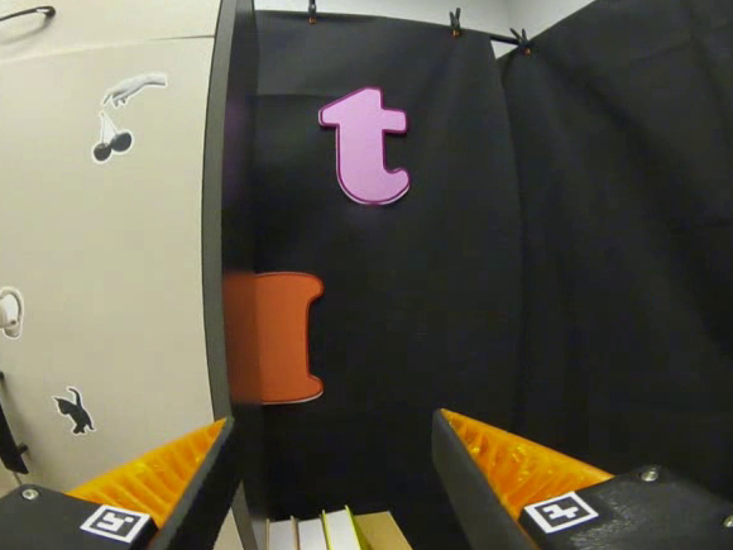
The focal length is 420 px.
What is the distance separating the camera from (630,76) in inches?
23.96

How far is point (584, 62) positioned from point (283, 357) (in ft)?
3.210

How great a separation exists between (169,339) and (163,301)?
3.7cm

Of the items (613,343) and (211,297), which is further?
(613,343)

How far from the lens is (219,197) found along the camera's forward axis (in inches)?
12.36

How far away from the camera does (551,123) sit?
877 mm

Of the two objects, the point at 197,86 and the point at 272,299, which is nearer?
the point at 197,86

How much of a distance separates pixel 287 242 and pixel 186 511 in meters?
0.674

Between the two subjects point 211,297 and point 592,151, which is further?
point 592,151

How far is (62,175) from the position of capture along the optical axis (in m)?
0.277

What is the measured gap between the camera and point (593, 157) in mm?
763

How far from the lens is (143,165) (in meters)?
0.298

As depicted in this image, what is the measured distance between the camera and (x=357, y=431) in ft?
2.480

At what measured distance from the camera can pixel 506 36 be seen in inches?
37.78

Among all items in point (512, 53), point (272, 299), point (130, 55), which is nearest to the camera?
point (130, 55)

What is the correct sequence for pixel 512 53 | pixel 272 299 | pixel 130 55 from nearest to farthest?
pixel 130 55
pixel 272 299
pixel 512 53

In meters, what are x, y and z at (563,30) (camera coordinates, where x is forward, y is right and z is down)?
(0.757, 0.526, -0.673)

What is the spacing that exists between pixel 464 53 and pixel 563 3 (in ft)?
3.271

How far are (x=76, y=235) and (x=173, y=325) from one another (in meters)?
0.127

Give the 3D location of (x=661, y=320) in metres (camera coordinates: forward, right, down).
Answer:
(0.608, 0.557, 0.116)

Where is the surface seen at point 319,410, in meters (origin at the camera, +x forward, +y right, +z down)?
(0.735, -0.085, 0.297)

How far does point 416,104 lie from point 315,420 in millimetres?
803

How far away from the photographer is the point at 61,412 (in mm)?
281
